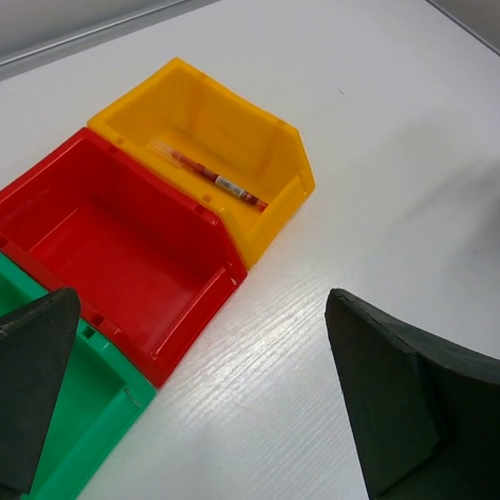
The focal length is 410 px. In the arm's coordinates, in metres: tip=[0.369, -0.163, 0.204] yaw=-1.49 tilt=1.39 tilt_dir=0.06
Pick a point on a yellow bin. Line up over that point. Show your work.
Yellow bin: at (182, 113)
Spot straight below the gripper: (178, 396)
Offset right in the picture ≈ -0.009 m
Offset up in the picture ≈ 0.266 m
Picture right, in the arm's axes = (cos(yaw), sin(yaw)) = (cos(-1.49), sin(-1.49)) = (0.081, -0.997)
Picture up, in the arm's axes = (-sin(yaw), cos(yaw)) = (0.997, 0.081)
Move = offset right × picture right + offset up × picture up = -0.009 × (0.081, -0.997) + 0.266 × (0.997, 0.081) = (0.264, 0.031) m
Target = tip + move = (0.369, -0.163) + (0.264, 0.031) = (0.633, -0.132) m
Length of the move = √(0.264² + 0.031²) = 0.266 m
Lined up before moving (within 0.02 m)? 0.266 ≥ 0.02, so no
